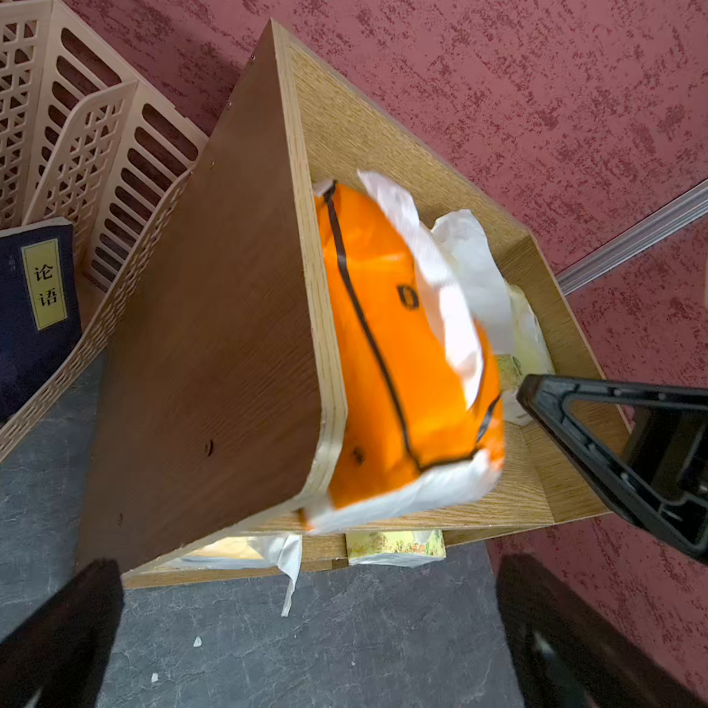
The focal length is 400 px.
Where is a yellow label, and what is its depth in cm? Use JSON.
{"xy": [41, 254], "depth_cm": 35.0}
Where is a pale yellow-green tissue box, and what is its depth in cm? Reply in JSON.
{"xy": [407, 549], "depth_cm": 35.6}
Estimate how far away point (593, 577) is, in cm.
69.4
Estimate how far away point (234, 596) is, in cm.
46.7
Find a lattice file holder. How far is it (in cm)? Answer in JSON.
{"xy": [61, 136], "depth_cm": 30.0}
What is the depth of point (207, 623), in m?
0.438
